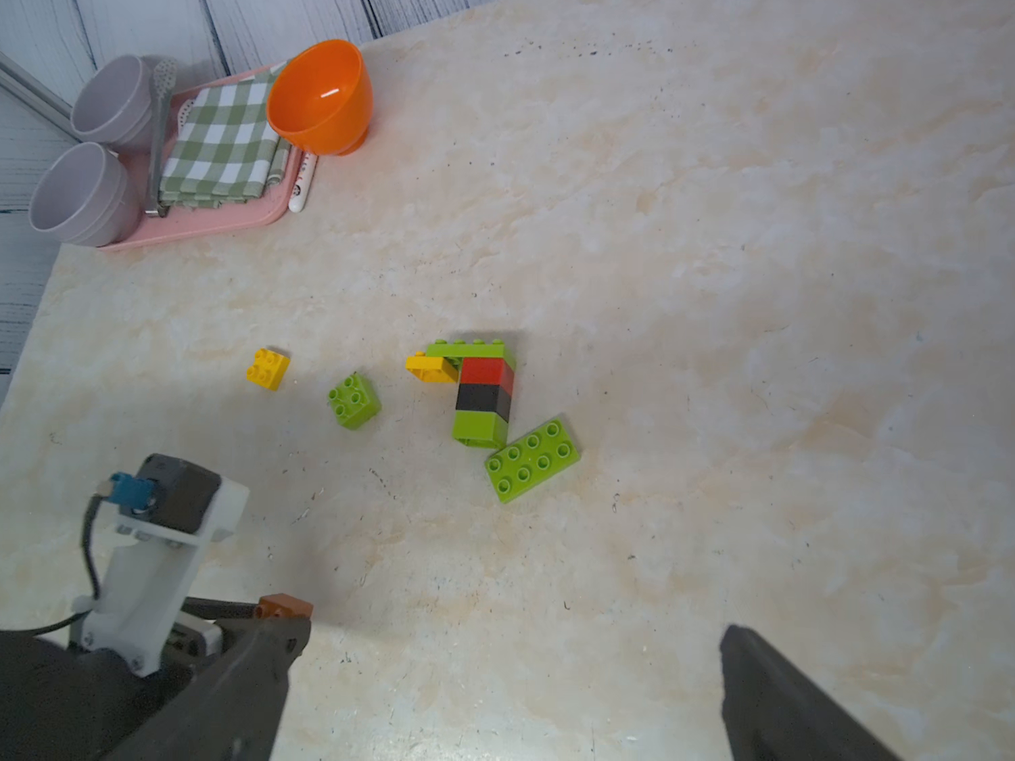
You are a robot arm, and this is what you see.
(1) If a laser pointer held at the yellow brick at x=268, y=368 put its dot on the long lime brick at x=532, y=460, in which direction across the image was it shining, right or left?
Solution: right
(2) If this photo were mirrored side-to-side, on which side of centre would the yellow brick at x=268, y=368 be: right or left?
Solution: right
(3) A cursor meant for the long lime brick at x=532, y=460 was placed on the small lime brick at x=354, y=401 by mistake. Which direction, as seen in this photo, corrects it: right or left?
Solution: right
